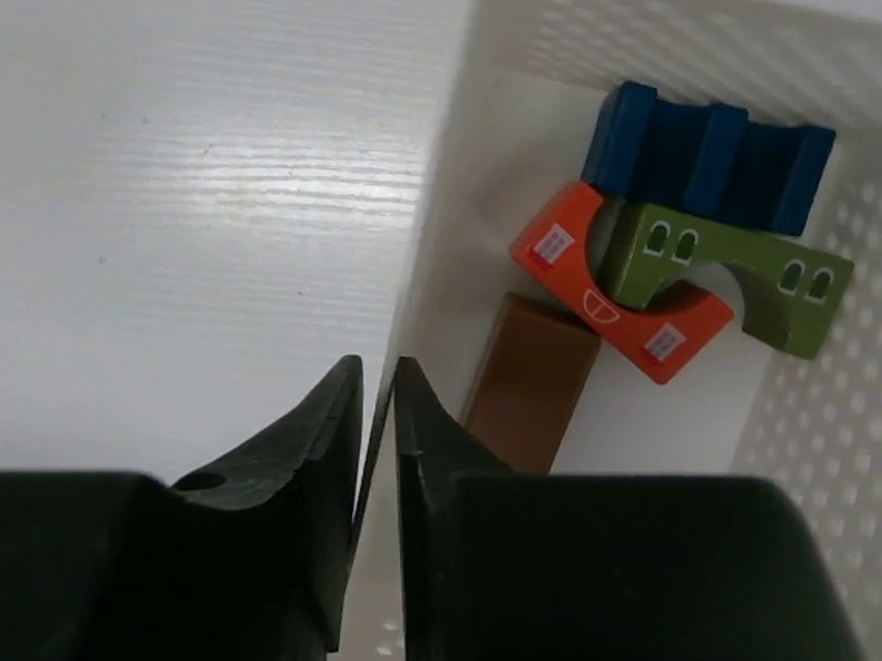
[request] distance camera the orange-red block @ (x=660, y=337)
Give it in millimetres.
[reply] About 179 millimetres.
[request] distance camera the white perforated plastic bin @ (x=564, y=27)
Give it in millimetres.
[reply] About 149 millimetres.
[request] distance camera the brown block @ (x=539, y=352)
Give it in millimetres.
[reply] About 182 millimetres.
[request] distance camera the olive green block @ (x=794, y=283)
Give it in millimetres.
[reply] About 171 millimetres.
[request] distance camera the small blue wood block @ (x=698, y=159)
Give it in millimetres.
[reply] About 166 millimetres.
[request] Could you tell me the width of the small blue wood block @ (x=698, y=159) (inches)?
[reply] About 1.2 inches.
